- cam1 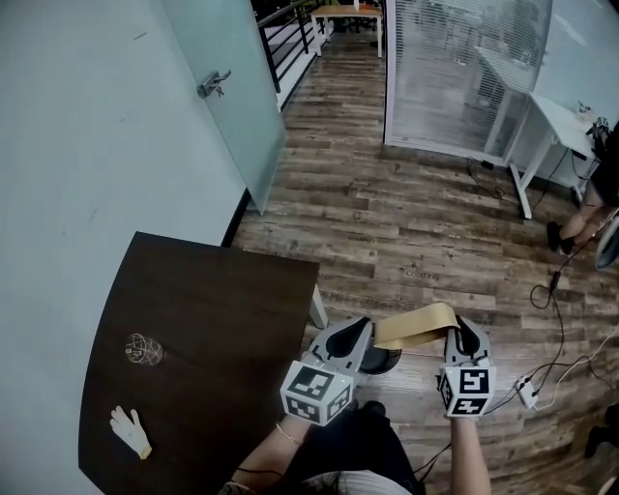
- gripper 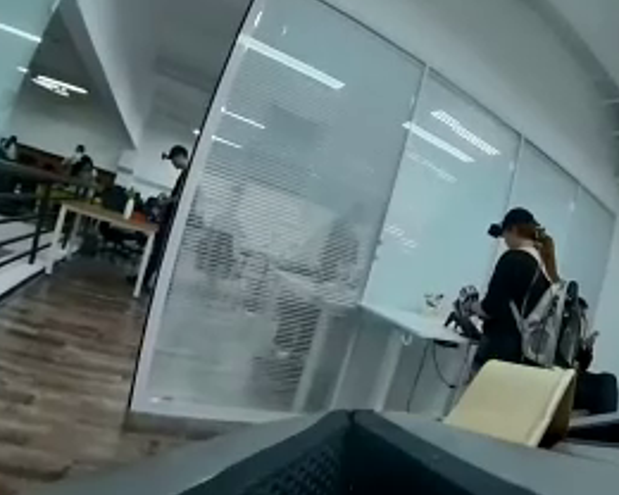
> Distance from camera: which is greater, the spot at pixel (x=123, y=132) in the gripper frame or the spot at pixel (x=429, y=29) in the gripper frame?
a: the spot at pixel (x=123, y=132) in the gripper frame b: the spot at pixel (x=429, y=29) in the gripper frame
a
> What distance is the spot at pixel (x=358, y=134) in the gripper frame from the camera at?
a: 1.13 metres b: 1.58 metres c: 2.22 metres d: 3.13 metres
c
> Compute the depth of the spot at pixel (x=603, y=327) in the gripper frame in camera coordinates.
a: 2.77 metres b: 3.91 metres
b
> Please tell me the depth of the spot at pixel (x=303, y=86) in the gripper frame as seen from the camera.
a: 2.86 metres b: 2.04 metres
b
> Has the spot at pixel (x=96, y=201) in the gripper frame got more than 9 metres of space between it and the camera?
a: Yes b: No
b
